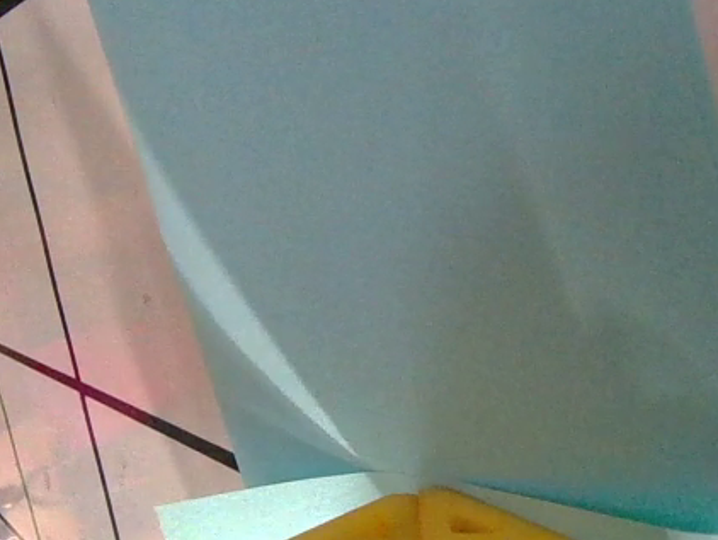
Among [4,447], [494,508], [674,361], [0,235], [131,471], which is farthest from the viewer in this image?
[4,447]

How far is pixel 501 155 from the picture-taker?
0.070 meters

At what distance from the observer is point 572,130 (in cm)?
6.4

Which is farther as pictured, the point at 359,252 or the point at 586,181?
the point at 359,252

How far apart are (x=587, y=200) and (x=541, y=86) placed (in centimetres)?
1.2

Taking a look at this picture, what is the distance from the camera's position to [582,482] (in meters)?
0.072

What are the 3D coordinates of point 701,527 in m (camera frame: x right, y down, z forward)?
(0.034, 0.025, 0.063)

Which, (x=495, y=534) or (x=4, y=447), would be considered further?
(x=4, y=447)

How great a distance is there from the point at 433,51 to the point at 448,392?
4.1cm

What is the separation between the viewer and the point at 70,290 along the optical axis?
0.593ft

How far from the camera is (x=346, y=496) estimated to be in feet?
0.342

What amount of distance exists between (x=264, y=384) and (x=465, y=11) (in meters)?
0.073

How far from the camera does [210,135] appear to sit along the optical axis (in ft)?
0.368

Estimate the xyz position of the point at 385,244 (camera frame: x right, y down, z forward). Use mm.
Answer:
(4, -3, 87)

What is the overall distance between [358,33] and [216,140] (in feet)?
0.124

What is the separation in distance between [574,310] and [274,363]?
2.34 inches

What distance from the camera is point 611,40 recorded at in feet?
0.193

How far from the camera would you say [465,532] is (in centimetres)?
7.8

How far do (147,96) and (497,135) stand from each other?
7.8 cm

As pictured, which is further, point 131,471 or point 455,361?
point 131,471

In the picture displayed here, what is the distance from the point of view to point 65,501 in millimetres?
239

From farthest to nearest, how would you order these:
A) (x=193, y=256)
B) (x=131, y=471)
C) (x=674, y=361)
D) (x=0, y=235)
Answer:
(x=0, y=235)
(x=131, y=471)
(x=193, y=256)
(x=674, y=361)

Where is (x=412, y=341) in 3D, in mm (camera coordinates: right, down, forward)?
(7, 9, 87)
